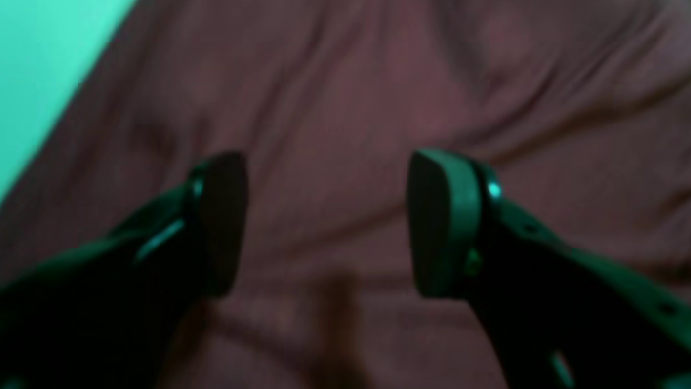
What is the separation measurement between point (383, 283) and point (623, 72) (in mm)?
220

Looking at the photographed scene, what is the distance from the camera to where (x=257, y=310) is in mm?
184

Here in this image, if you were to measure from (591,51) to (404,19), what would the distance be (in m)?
0.132

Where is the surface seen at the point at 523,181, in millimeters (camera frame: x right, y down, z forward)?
(110, -8, 222)

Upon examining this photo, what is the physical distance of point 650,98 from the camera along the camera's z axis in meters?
0.244

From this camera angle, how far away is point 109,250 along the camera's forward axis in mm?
61

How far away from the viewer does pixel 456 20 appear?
0.232 meters

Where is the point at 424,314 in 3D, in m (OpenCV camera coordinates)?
(0.044, 0.068, 0.199)

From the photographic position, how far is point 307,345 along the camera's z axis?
0.186 metres

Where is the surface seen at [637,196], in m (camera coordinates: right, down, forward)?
(0.188, 0.001, 0.231)

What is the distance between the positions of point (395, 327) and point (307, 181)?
0.313 feet

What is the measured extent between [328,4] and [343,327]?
19.2 centimetres

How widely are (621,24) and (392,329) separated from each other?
0.264m

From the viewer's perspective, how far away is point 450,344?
0.198 metres

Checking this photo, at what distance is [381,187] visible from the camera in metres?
0.208

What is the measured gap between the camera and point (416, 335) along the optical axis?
19.6 centimetres

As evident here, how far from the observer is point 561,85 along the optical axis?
0.235 metres

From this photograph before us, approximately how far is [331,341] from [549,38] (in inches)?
9.43
